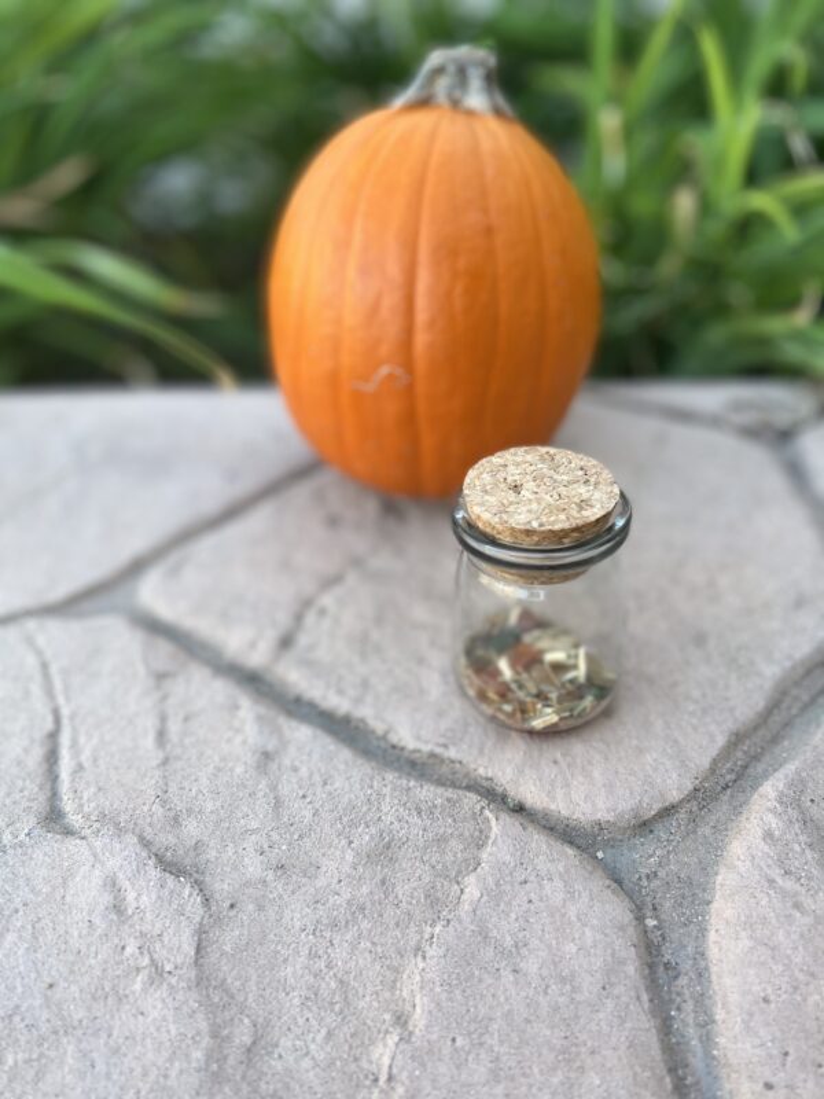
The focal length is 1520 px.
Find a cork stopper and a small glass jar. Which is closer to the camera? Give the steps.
Cork stopper: at (540, 496), depth ≈ 39.5 cm
Small glass jar: at (540, 624), depth ≈ 45.6 cm
Comparison: 39.5 < 45.6
Closer to the camera: cork stopper
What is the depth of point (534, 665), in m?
0.438
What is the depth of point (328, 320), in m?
0.464
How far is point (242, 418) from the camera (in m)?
0.569
